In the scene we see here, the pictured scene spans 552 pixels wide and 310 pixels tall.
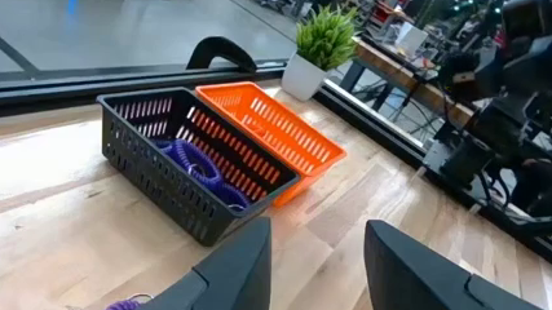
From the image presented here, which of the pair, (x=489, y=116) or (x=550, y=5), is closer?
(x=550, y=5)

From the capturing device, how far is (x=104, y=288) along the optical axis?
262 millimetres

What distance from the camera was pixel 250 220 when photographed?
0.381m

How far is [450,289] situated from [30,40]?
8.248 feet

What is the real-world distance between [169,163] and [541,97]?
0.591 m

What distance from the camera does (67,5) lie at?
2.756 m

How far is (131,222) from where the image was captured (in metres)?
0.319

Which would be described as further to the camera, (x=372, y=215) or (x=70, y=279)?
(x=372, y=215)

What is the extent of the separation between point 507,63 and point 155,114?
1.312 feet

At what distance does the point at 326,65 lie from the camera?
2.353 ft

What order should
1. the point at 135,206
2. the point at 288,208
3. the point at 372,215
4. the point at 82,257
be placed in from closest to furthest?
the point at 82,257, the point at 135,206, the point at 288,208, the point at 372,215

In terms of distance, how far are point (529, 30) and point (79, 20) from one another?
8.949ft

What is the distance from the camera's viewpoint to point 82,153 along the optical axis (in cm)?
36.0

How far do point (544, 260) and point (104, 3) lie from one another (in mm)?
3203

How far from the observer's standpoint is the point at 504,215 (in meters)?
0.681

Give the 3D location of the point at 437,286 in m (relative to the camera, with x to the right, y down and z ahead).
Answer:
(0.028, 0.022, 0.069)

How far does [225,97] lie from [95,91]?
0.457ft

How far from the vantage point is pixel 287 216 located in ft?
1.399

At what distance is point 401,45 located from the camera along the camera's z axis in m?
1.791

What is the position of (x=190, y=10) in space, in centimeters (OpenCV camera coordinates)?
(-78.7, -133.3, 394.4)

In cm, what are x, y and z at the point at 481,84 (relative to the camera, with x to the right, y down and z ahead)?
(24.8, -8.5, 49.8)

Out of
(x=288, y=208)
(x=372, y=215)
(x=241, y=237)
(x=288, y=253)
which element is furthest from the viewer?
(x=372, y=215)

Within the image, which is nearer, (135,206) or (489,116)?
(135,206)
